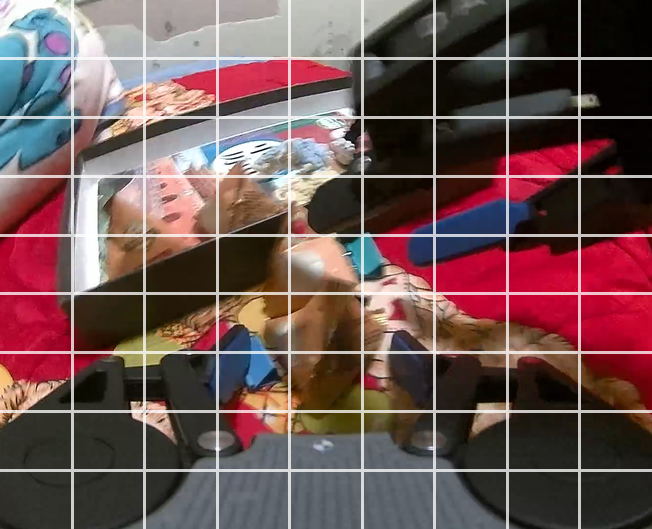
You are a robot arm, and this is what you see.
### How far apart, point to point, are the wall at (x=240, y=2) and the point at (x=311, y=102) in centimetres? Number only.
100.4

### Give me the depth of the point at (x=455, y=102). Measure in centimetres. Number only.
6.4

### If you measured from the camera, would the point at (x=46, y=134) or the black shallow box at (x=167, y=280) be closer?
black shallow box at (x=167, y=280)

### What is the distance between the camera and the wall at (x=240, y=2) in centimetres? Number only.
100.8

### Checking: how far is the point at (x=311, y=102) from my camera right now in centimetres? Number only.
38.4

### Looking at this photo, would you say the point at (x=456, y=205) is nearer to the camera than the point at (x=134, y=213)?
Nope

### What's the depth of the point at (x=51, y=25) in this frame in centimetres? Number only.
24.2

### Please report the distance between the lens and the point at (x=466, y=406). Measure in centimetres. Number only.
7.2

